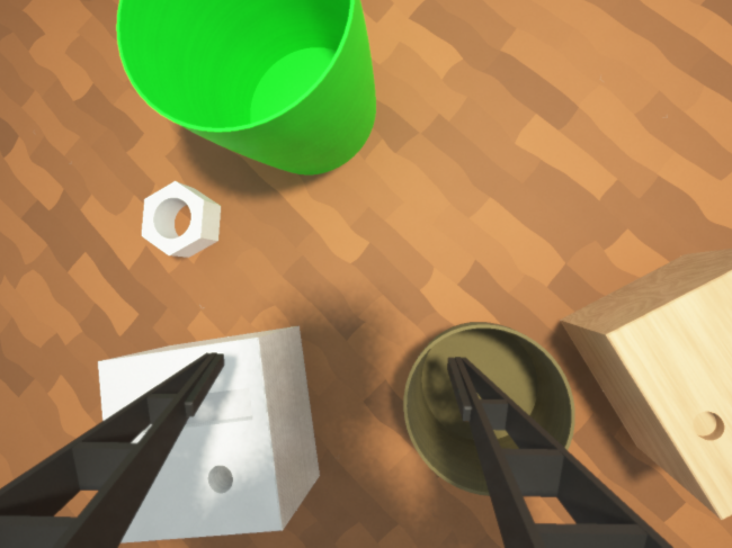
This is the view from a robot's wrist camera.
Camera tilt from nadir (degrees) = 11
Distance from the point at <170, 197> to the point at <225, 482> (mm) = 133
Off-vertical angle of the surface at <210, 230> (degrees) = 0
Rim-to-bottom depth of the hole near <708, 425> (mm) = 4
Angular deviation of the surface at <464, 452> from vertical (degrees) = 5
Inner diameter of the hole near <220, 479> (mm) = 10
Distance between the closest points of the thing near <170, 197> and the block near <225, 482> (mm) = 44
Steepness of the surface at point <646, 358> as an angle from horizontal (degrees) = 0
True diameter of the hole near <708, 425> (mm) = 9
